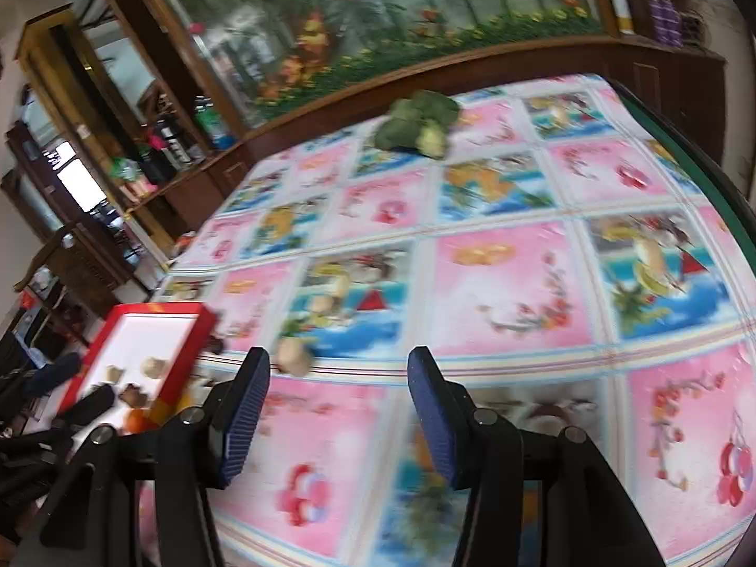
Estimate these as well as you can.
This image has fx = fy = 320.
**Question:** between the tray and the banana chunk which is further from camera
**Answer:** tray

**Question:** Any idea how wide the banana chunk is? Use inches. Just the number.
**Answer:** 1.2

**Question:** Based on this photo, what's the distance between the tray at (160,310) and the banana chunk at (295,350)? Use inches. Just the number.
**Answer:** 10.7

